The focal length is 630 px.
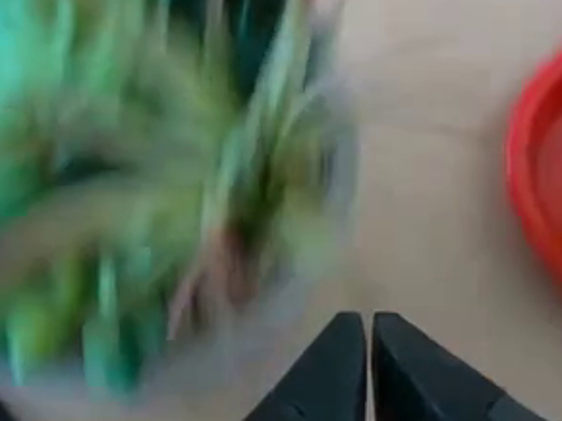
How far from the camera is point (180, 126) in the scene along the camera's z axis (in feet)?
0.470

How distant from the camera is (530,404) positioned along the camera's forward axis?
272 mm

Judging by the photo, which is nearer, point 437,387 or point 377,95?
point 437,387

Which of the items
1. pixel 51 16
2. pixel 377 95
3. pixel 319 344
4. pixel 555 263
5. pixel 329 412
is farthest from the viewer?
pixel 377 95

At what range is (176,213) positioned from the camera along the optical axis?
142mm

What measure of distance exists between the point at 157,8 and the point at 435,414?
0.112m

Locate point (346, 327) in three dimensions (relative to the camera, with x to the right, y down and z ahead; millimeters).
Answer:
(10, 18, 98)

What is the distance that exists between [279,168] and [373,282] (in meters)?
0.154

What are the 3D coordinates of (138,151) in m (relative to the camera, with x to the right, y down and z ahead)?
(-0.032, -0.013, 0.142)

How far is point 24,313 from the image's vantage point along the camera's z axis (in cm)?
13.9

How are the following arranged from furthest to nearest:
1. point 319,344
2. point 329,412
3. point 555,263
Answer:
point 555,263 > point 319,344 > point 329,412

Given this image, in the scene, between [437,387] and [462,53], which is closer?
[437,387]

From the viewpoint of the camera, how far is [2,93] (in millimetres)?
134

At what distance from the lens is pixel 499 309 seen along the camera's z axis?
283mm

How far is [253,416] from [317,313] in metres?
0.219

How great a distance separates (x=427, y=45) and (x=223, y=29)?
19.7cm

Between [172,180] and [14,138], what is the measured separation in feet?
0.111

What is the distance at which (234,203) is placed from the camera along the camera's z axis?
0.477 feet

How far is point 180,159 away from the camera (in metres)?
0.143

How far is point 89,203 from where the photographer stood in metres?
0.140

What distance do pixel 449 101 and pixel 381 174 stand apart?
0.171 ft

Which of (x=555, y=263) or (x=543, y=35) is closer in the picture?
(x=555, y=263)

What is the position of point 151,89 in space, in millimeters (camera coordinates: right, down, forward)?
(-29, -27, 142)
